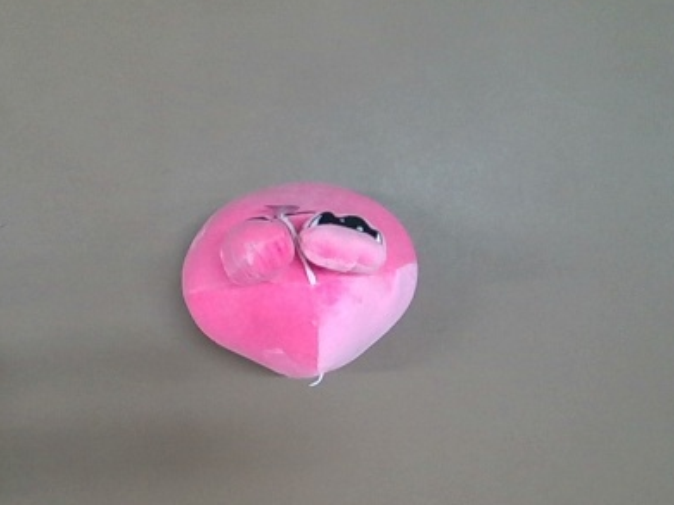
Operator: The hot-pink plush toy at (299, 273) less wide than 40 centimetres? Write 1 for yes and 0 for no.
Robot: 1
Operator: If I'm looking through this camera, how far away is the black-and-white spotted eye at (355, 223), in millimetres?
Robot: Estimated at 447 millimetres.
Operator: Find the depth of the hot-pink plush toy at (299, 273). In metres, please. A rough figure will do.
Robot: It's 0.45 metres away.
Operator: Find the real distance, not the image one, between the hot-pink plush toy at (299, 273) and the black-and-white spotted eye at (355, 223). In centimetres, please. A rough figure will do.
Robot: Just about 5 centimetres.
